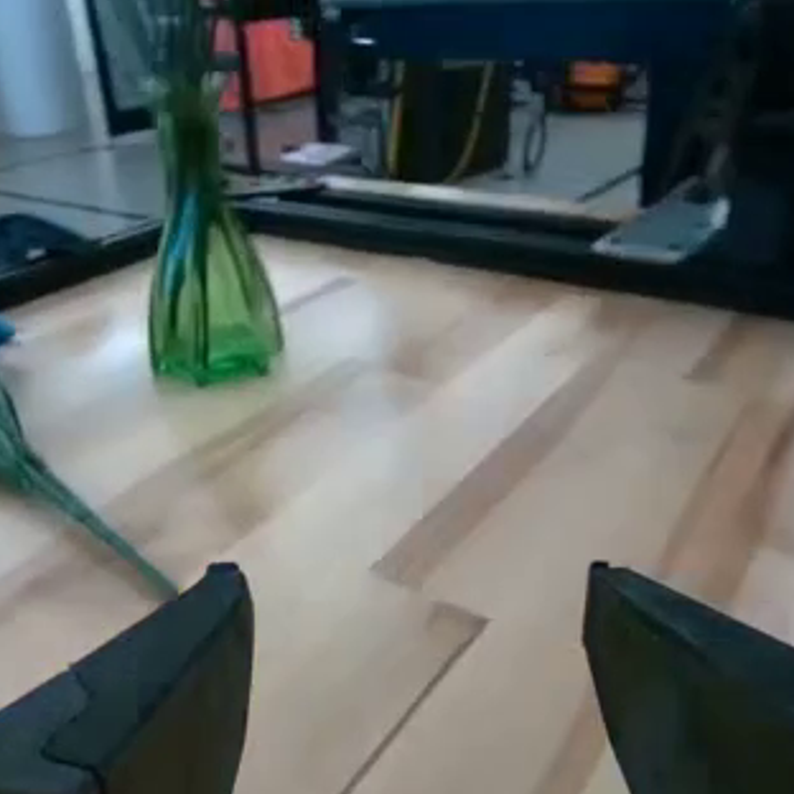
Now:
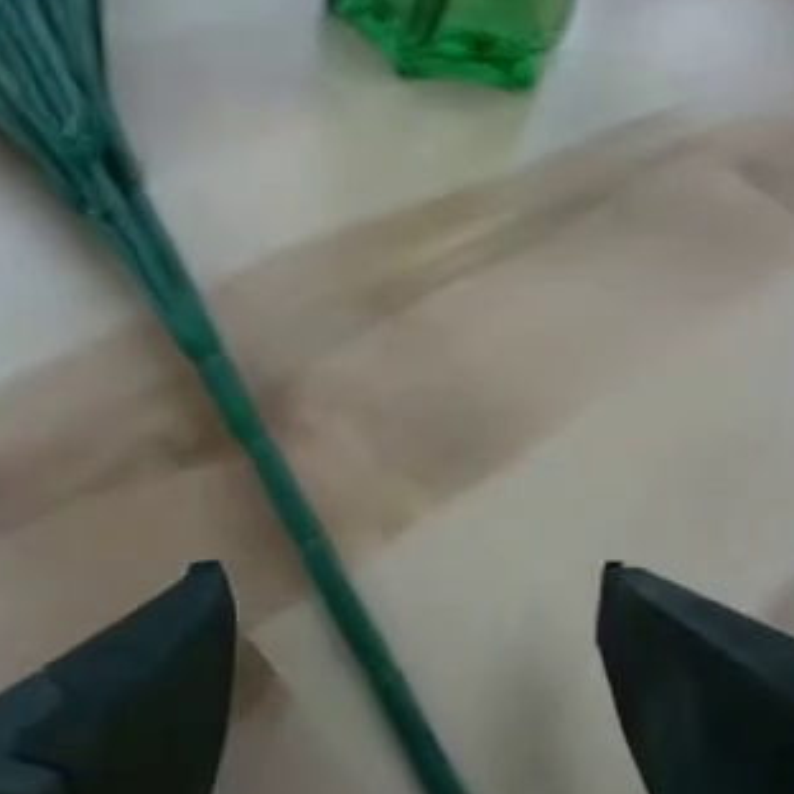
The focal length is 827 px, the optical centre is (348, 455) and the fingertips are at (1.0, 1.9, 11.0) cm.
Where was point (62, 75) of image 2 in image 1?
[0, 435]
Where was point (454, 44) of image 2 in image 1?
[224, 364]
